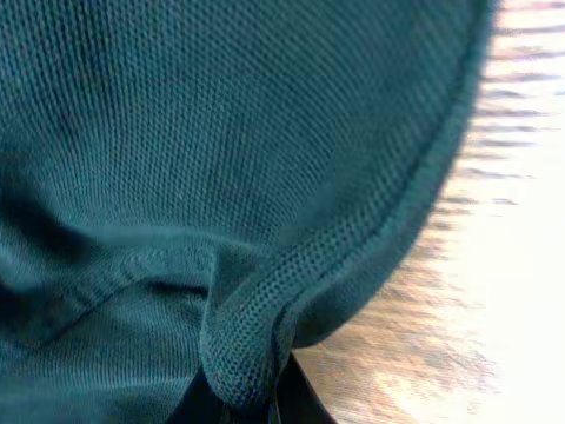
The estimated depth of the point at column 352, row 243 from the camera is eight centimetres.
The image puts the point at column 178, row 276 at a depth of ten centimetres.
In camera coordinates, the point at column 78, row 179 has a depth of ten centimetres.
